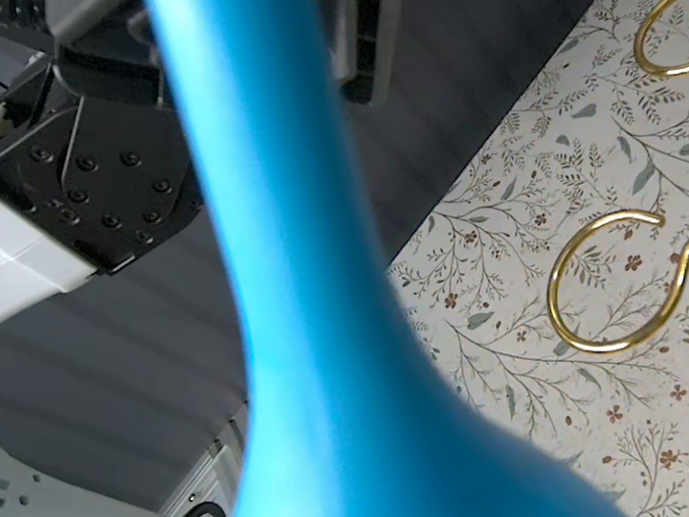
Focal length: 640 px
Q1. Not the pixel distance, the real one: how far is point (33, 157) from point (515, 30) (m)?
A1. ~0.691 metres.

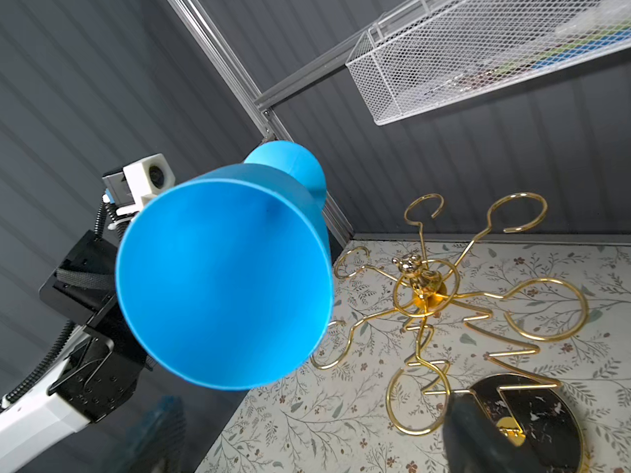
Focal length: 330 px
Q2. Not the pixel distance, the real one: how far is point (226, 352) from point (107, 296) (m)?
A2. ~0.241 metres.

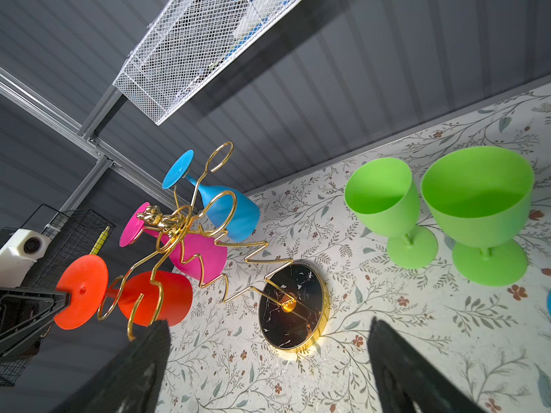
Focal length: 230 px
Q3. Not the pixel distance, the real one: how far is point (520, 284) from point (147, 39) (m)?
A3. ~0.720 metres.

